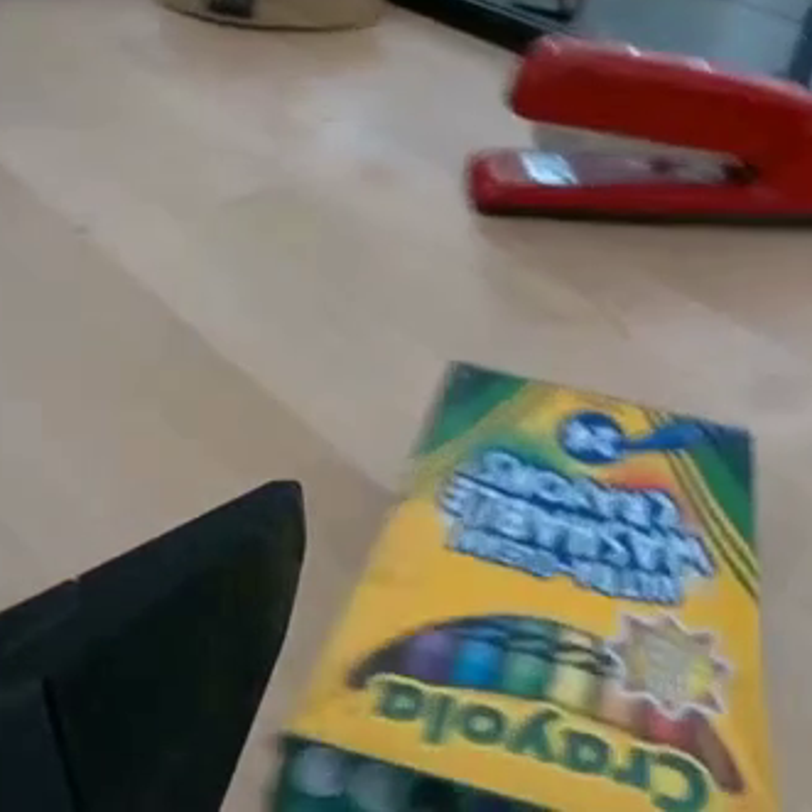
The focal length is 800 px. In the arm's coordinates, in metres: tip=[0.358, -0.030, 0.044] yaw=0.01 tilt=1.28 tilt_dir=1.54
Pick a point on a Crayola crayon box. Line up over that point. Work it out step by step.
Crayola crayon box: at (550, 589)
Where the gripper would land: (558, 652)
Gap right in the image ~ 0.000 m
Gap up in the image ~ 0.013 m
Image right, in the arm's axes = (cos(yaw), sin(yaw)) = (cos(0.01), sin(0.01)) = (1.000, 0.010)
Image up, in the arm's axes = (-sin(yaw), cos(yaw)) = (-0.010, 1.000)
Move = gap right * image right + gap up * image up = 0.000 * (1.000, 0.010) + 0.013 * (-0.010, 1.000) = (0.000, 0.013) m
Target = tip + move = (0.358, -0.030) + (0.000, 0.013) = (0.358, -0.017) m
Distance to move = sqrt(0.000**2 + 0.013**2) = 0.013 m
Lined up already (within 0.02 m)? 0.013 < 0.02, so yes
